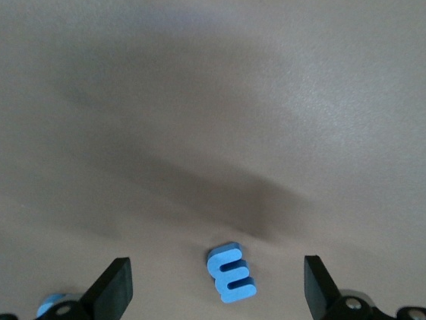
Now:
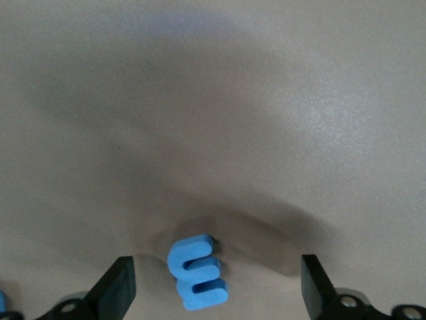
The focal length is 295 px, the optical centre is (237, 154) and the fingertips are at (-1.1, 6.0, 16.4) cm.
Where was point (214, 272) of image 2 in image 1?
[244, 272]
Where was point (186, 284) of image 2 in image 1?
[222, 283]
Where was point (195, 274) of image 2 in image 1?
[229, 274]
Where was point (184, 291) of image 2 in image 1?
[221, 288]
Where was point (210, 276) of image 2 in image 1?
[241, 275]
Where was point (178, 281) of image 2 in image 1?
[216, 281]
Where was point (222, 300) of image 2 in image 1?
[252, 293]
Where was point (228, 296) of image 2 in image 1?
[257, 290]
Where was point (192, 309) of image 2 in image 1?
[228, 302]
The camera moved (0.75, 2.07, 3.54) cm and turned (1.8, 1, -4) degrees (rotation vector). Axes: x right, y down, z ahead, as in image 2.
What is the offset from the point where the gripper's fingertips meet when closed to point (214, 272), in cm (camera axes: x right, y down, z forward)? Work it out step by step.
Same point in image 1: (244, 272)
Lens distortion: small
Corrected for the turn = (244, 272) rotated by (-1.8, -1, 4) degrees = (230, 283)
Disparity in x = 230 - 214 = 16 px
Pixels from centre = 230 - 237 = -7 px
Depth = (focal length * move right - pixels from centre * move ahead) / disparity = (295 * 0.75 - (-7) * 3.54) / 16 = (221.25 - (-24.78)) / 16 = 246.03 / 16 = 15.4 cm
Right of the camera = (x - centre x) * depth / focal length = (214 - 237) * 15.4 / 295 = -1.2 cm
Down from the camera = (y - centre y) * depth / focal length = (272 - 154) * 15.4 / 295 = 6.2 cm
Offset = (right, down, depth) - fingertips = (-1.2, 6.2, 15.4) - (-1.1, 6.0, 16.4) = (-0.1, 0.2, -1.0) cm
Between the fingers? yes
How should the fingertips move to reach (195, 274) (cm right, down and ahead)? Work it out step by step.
Same point in image 1: (229, 274)
Lens distortion: small
Corrected for the turn = (229, 274) rotated by (-1.8, -1, 4) degrees = (215, 284)
Disparity in x = 215 - 195 = 20 px
Pixels from centre = 215 - 237 = -22 px
Depth = (focal length * move right - pixels from centre * move ahead) / disparity = (295 * 0.75 - (-22) * 3.54) / 20 = (221.25 - (-77.88)) / 20 = 299.13 / 20 = 15.0 cm
Right of the camera = (x - centre x) * depth / focal length = (195 - 237) * 15.0 / 295 = -2.1 cm
Down from the camera = (y - centre y) * depth / focal length = (274 - 154) * 15.0 / 295 = 6.1 cm
Offset = (right, down, depth) - fingertips = (-2.1, 6.1, 15.0) - (-1.1, 6.0, 16.4) = (-1.0, 0.1, -1.4) cm
Between the fingers? yes
